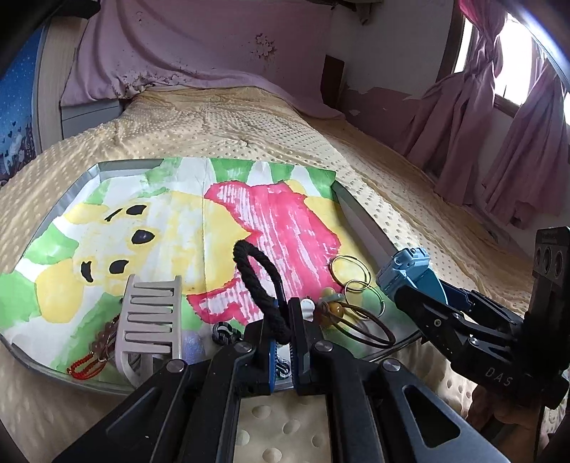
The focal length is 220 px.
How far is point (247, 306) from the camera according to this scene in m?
0.15

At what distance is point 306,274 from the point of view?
0.19 metres

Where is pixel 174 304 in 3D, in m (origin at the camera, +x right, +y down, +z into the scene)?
(-0.048, 0.025, 0.087)

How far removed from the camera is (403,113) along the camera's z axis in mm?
893

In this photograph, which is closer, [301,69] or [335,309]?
[335,309]

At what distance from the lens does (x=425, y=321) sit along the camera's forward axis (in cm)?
11.0

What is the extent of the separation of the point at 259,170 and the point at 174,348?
0.24 metres

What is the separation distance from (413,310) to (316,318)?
0.07m

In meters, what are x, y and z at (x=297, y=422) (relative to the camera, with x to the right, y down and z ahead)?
(0.009, 0.101, 0.097)

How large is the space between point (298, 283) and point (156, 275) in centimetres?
11.4

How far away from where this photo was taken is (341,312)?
0.15 metres

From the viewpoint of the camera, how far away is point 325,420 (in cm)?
10.0

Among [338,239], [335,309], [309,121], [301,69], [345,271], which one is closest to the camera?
[335,309]

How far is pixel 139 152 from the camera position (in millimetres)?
301

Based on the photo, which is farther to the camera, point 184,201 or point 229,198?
point 229,198

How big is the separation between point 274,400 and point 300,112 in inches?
51.10

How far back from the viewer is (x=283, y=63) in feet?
3.56

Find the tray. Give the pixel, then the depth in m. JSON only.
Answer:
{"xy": [360, 217], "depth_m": 0.261}
